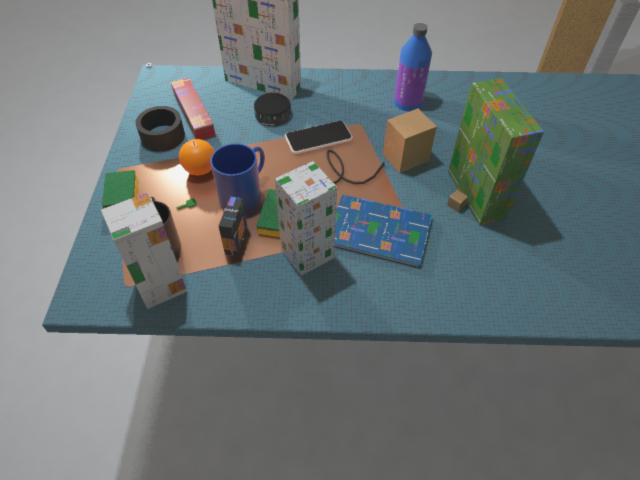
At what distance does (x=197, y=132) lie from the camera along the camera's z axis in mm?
1180

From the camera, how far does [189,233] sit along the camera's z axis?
1.039m

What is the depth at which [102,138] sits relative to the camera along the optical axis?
7.477ft

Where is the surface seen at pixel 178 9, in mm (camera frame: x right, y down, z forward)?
(-769, -1252, 2914)

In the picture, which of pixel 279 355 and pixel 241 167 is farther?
pixel 279 355

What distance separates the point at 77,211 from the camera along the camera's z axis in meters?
2.029

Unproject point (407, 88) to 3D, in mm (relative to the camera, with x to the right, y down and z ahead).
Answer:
(199, -344, 1218)

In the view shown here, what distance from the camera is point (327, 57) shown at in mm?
2645

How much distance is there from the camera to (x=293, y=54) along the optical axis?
121.1 cm

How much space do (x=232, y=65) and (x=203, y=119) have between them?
189 millimetres

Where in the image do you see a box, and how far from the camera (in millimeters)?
(409,140), 1075 millimeters

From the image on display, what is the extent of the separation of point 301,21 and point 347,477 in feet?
7.492

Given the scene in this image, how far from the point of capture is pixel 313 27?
9.218 ft

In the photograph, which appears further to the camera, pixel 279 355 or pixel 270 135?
pixel 279 355

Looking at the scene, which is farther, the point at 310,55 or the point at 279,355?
the point at 310,55

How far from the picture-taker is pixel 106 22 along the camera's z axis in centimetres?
283.3

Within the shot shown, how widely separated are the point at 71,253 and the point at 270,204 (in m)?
0.385

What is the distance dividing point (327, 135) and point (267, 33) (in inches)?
10.11
